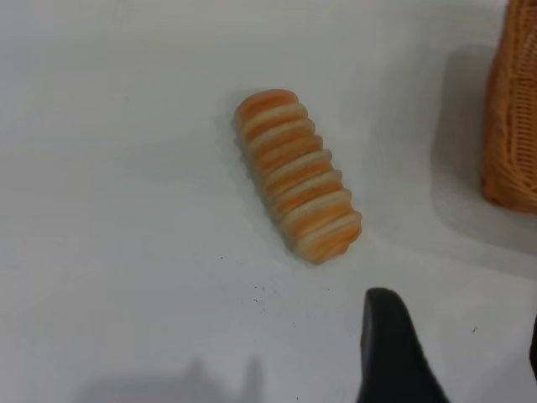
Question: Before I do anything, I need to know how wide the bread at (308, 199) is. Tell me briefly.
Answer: A gripper closing on the bread at (308, 199) needs an opening of about 0.053 m.

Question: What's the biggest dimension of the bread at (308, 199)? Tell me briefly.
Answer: The longest measurement of the bread at (308, 199) is around 0.127 m.

